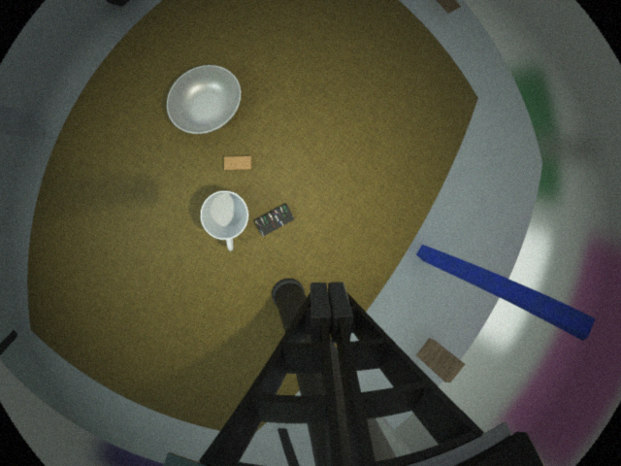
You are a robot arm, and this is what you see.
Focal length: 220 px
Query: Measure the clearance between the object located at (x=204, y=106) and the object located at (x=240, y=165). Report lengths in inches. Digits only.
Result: 2.6
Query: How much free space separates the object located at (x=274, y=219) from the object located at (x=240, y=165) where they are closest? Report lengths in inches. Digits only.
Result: 4.4
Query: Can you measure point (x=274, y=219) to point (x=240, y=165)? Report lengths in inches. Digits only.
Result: 5.9
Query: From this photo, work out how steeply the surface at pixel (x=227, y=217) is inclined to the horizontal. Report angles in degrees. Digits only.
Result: 0
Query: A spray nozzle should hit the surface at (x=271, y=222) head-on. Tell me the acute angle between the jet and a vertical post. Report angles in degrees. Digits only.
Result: 0
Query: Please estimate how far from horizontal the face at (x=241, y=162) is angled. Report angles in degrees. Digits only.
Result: 0
